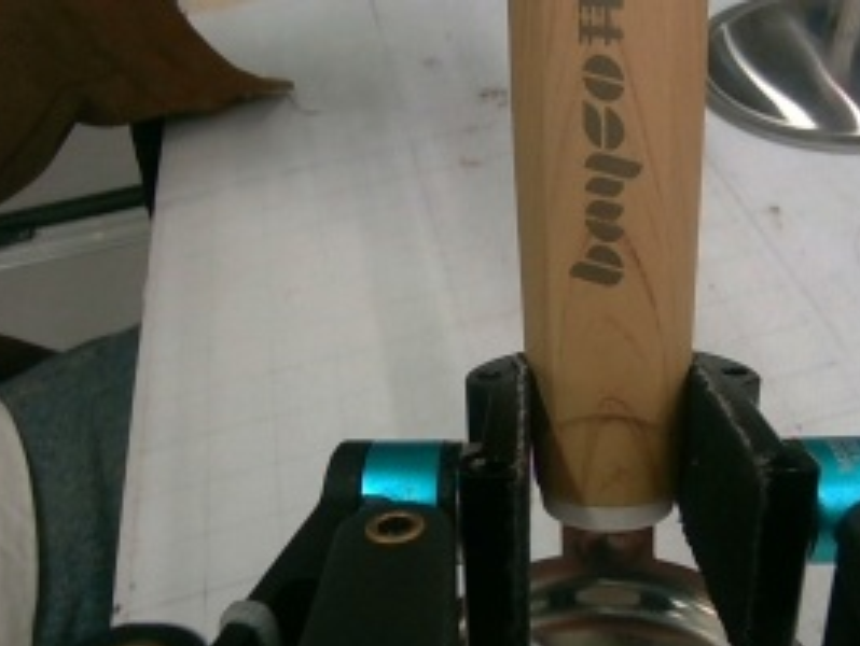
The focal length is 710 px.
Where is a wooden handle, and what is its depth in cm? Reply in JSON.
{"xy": [606, 56], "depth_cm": 7.1}
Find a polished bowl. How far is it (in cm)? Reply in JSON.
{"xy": [838, 72], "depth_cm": 32.8}
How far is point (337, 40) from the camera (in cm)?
40.5
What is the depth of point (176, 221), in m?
0.32
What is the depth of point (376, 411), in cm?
24.2
